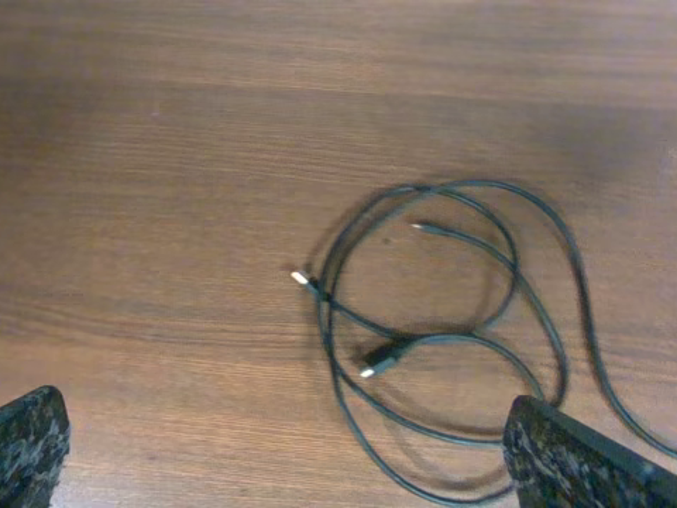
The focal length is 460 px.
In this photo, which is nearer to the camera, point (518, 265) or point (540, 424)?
point (540, 424)

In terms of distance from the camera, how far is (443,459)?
387mm

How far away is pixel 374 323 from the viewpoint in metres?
0.413

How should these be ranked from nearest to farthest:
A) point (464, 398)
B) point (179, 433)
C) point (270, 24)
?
point (179, 433)
point (464, 398)
point (270, 24)

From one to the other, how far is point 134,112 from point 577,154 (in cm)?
45.0

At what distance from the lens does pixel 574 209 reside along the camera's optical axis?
457 millimetres

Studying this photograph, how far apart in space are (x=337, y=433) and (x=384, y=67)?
0.367 meters

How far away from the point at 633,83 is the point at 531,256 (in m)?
0.227

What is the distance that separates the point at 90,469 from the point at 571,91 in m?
0.582

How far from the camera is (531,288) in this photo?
432 millimetres

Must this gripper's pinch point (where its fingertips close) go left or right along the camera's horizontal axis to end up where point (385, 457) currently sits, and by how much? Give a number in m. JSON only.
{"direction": "right", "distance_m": 0.048}

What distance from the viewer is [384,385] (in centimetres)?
39.9

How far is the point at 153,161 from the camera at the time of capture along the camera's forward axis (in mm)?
444

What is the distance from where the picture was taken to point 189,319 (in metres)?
0.403

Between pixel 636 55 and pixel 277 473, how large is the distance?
55.2 centimetres

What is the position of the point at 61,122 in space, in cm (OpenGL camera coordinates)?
(-28.9, 13.8, -45.0)

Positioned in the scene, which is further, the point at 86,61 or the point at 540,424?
the point at 86,61

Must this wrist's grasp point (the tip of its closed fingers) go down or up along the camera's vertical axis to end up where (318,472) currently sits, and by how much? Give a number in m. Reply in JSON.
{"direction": "down", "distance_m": 0.146}

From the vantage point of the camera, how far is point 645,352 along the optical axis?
42.3 cm

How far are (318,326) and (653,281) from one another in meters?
0.309

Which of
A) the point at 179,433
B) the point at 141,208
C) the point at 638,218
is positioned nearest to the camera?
the point at 179,433

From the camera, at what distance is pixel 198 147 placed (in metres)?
0.451

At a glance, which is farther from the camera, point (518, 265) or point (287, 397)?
point (518, 265)

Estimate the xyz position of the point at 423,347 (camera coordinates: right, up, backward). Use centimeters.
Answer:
(7.4, -8.2, -41.1)

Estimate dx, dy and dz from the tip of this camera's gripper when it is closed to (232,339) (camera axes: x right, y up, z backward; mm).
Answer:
(-85, -42, -306)

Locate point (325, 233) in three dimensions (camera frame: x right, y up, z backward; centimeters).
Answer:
(-1.4, 1.9, -43.4)

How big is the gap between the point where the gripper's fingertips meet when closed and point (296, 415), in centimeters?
31.2
